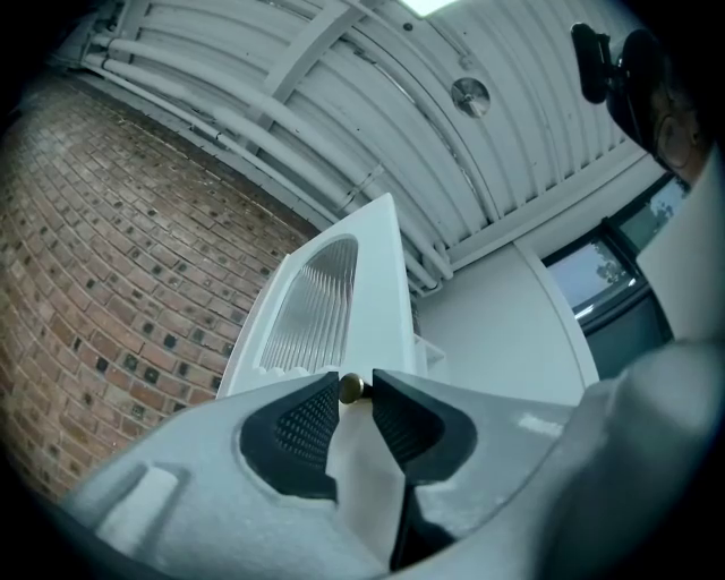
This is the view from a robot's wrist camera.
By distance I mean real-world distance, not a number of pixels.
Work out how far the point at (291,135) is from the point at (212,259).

roughly 99.4 centimeters

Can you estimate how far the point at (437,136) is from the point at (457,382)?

roughly 173.3 centimeters

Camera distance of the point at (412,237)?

roughly 103.5 centimeters

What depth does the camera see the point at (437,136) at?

roughly 87.8 centimeters

